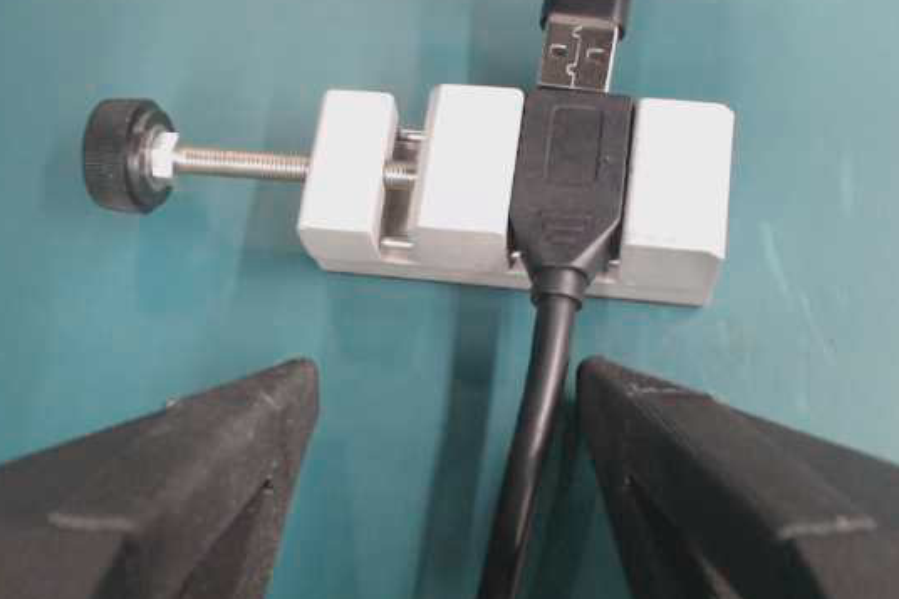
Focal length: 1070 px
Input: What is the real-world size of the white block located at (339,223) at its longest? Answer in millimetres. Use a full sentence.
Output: At its longest, the white block located at (339,223) measures roughly 27 mm.
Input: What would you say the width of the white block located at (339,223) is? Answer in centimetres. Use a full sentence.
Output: Edge to edge, the white block located at (339,223) spans 1.1 cm.
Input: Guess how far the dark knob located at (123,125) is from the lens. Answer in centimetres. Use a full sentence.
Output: From the viewpoint of this photo, the dark knob located at (123,125) is 16.5 cm away.
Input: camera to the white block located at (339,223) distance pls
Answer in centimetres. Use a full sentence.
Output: The camera is separated from the white block located at (339,223) by 16.1 cm.
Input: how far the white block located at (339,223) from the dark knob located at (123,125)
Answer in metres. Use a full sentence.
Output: Going straight from the white block located at (339,223) to the dark knob located at (123,125) covers 0.038 m.
